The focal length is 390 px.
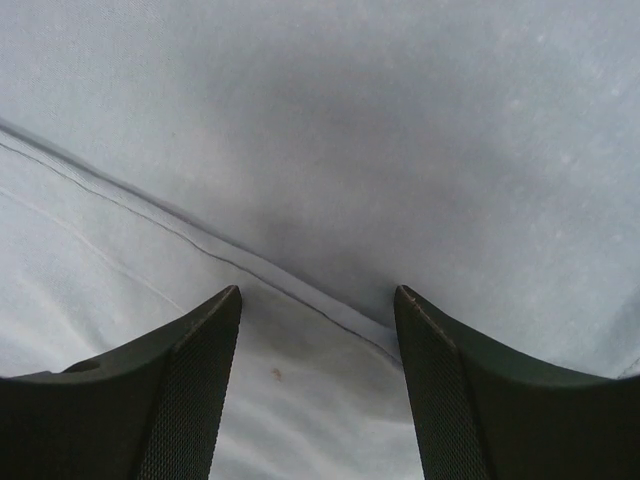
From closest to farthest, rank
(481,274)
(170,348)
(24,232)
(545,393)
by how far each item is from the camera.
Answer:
1. (545,393)
2. (170,348)
3. (481,274)
4. (24,232)

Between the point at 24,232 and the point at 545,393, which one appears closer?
the point at 545,393

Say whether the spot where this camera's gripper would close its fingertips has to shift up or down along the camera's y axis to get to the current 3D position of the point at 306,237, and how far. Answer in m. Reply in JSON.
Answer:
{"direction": "up", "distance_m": 0.022}

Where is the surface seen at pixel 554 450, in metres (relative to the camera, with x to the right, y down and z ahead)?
(0.032, 0.028, 0.053)

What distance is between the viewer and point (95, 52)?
14.0cm

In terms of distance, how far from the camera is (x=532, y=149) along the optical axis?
129 mm

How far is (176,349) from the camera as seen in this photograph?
0.086 m

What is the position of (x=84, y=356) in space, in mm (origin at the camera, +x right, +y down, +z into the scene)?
(-113, 54, 186)

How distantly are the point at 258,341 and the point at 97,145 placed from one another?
10.1 cm

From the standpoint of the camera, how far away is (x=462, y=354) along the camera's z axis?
3.28 inches

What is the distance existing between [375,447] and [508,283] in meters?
0.095

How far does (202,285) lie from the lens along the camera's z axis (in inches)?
6.45

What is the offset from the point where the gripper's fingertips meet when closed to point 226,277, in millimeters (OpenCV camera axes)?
(-37, -6, 12)

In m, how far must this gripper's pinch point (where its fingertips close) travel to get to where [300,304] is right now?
0.014

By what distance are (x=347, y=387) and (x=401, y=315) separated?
0.169 ft

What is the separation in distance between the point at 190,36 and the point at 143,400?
0.390ft

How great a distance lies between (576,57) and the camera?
0.119 meters

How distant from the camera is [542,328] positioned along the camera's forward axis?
0.486 ft

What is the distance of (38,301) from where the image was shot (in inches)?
7.07

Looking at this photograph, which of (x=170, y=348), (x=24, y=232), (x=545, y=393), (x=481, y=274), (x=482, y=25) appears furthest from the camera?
(x=24, y=232)

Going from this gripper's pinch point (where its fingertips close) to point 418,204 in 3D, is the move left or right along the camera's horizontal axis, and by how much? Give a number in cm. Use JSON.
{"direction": "right", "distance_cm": 3.6}

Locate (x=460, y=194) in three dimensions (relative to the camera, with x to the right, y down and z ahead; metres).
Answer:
(0.049, -0.017, 0.137)

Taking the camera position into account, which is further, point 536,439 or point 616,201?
point 616,201

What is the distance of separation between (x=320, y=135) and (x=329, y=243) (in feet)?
0.131

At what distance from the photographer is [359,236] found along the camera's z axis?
147mm

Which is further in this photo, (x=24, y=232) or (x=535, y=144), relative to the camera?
(x=24, y=232)

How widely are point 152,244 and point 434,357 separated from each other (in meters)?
0.120
